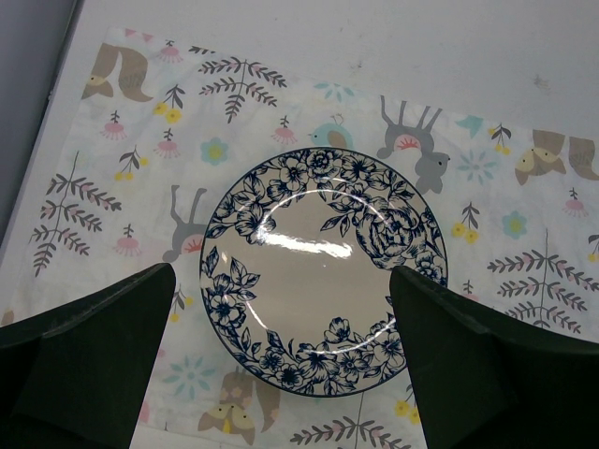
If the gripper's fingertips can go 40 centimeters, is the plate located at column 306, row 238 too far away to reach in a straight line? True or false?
false
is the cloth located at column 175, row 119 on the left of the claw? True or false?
true
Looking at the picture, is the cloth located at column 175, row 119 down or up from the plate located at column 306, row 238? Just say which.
up
